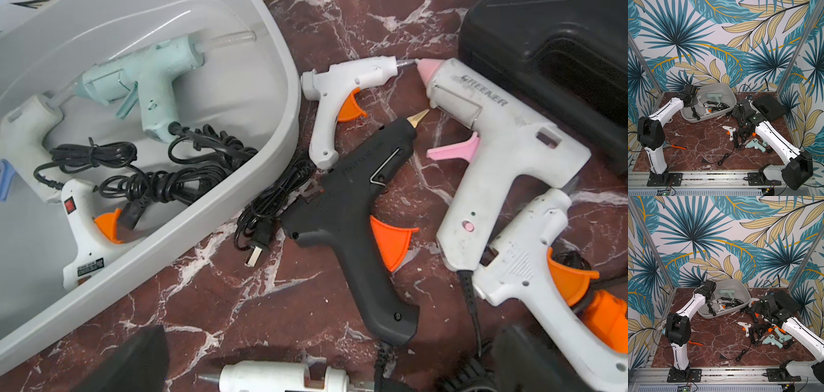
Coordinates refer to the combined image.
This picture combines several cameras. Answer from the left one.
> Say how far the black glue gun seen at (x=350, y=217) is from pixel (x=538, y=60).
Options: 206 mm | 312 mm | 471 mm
206 mm
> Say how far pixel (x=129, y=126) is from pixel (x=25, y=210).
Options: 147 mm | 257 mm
147 mm
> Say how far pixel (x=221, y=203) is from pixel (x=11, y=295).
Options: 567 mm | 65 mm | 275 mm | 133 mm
275 mm
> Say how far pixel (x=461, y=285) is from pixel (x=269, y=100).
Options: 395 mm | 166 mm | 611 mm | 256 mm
256 mm
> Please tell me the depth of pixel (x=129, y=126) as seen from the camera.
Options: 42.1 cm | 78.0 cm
42.1 cm
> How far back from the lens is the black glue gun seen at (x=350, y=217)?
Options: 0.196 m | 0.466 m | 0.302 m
0.302 m
